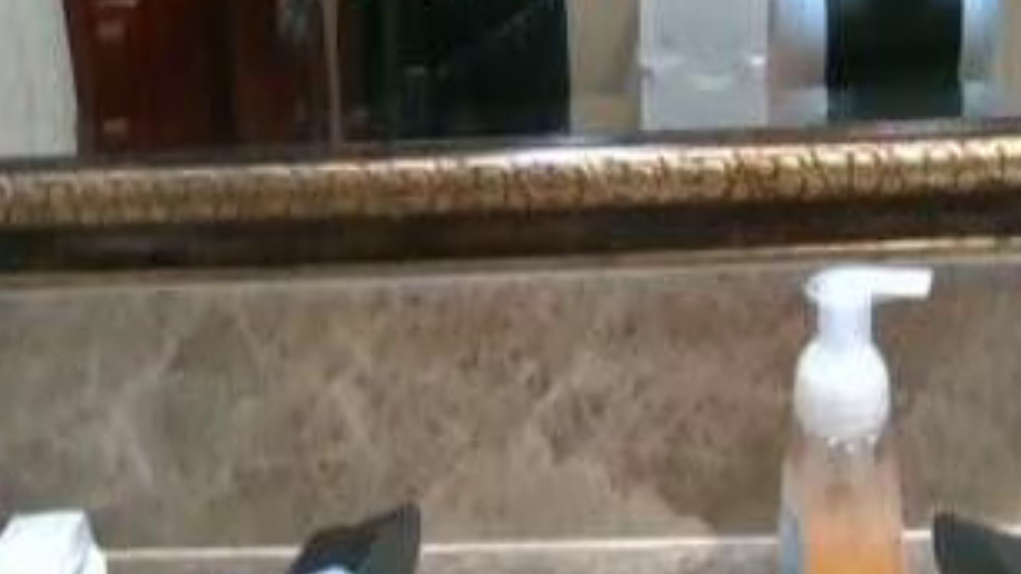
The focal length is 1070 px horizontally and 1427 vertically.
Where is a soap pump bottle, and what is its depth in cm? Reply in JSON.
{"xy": [845, 562], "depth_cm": 38.8}
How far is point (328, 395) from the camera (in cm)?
49.4
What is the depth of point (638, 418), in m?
0.489
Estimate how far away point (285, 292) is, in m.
0.487
